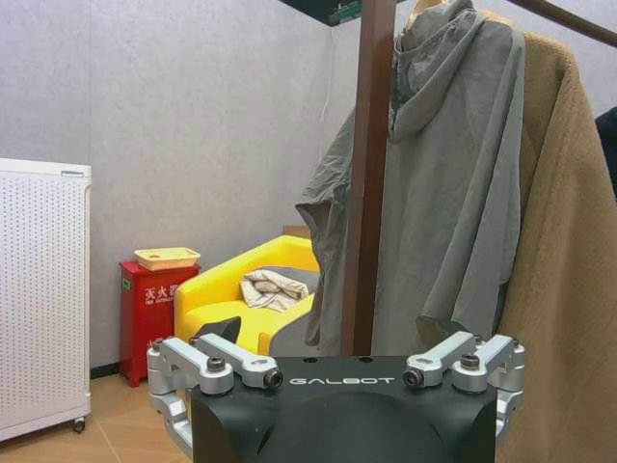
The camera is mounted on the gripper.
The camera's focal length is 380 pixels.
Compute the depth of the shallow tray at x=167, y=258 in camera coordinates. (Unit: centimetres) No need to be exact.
Roughly 190 centimetres

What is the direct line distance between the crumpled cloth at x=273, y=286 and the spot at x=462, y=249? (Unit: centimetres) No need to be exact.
Roughly 158 centimetres

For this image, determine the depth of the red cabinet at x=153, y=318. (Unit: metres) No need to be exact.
Roughly 1.86 metres

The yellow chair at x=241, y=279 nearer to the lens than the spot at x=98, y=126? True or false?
False

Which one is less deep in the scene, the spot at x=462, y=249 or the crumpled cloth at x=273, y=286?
The spot at x=462, y=249

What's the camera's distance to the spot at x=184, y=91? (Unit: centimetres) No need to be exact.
Roughly 205 centimetres

